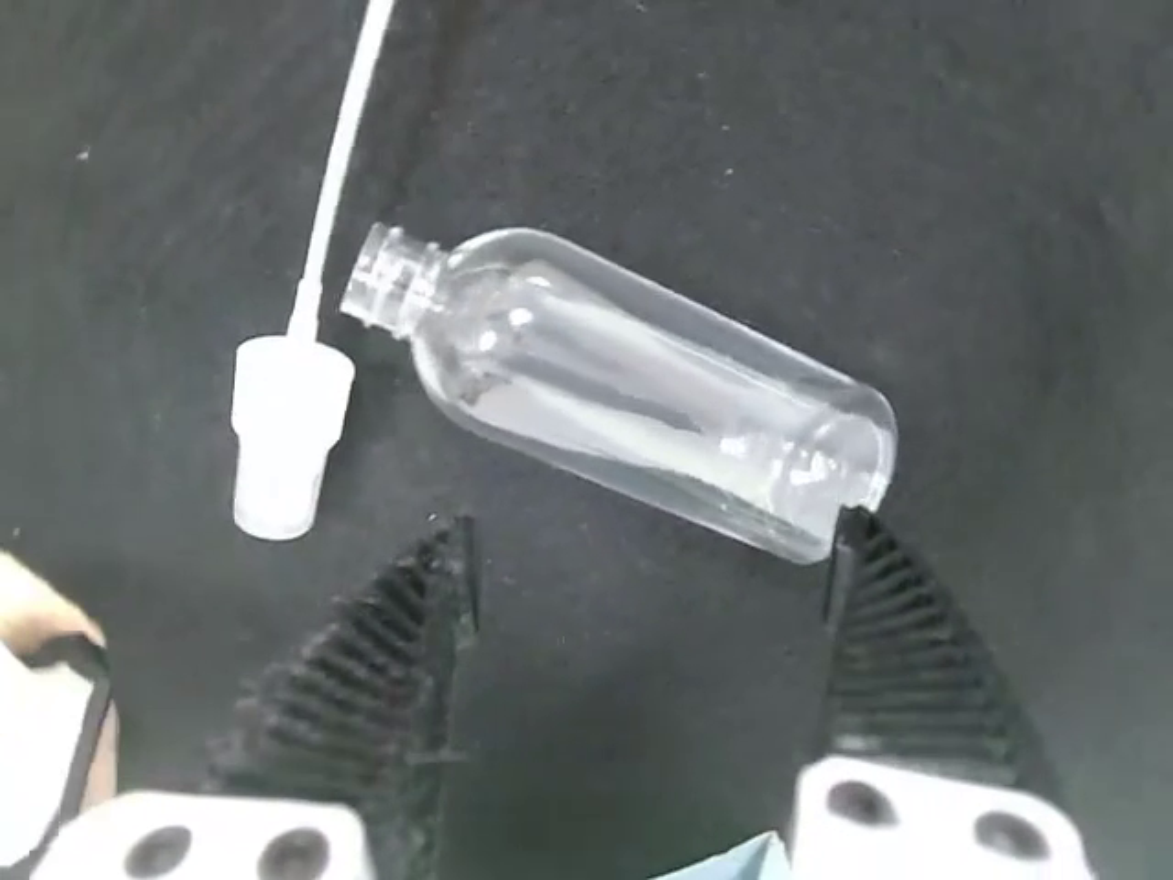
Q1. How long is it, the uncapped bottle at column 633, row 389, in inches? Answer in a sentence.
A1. The length of the uncapped bottle at column 633, row 389 is about 5.5in.

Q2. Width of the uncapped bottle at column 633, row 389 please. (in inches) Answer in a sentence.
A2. The width of the uncapped bottle at column 633, row 389 is 1.9in.

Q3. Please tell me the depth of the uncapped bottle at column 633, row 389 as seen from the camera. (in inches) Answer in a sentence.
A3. In camera coordinates, the uncapped bottle at column 633, row 389 has a depth of 7.6in.

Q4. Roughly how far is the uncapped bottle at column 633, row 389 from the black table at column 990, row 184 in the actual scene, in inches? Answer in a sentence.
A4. Between the uncapped bottle at column 633, row 389 and the black table at column 990, row 184, the distance is 3.6in.

